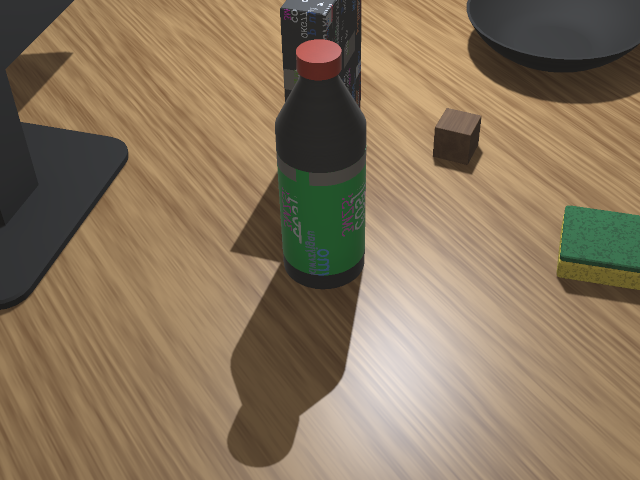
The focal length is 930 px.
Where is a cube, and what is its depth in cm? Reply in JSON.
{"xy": [456, 136], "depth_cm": 81.2}
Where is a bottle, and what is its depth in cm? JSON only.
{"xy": [321, 172], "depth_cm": 64.0}
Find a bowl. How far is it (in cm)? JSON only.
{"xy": [558, 31], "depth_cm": 98.7}
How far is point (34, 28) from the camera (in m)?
0.80
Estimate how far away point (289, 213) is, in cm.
67.9
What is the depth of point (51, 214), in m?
0.78
